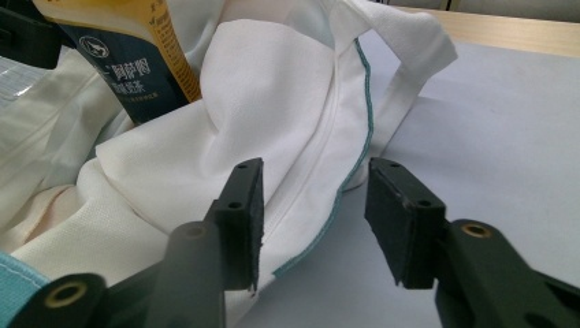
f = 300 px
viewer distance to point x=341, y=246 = 16.9 cm
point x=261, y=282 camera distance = 8.6 cm
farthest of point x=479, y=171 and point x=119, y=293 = Point x=479, y=171
